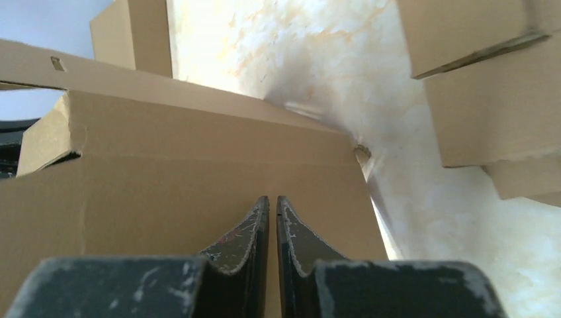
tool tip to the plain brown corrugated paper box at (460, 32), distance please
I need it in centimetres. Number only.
13.8

